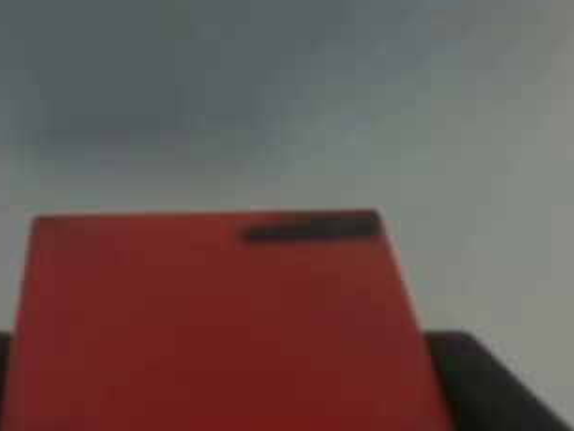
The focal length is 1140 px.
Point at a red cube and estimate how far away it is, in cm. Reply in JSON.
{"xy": [221, 371], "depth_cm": 10.7}
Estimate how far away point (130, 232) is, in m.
0.128
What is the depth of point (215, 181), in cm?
20.3
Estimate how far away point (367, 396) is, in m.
0.104
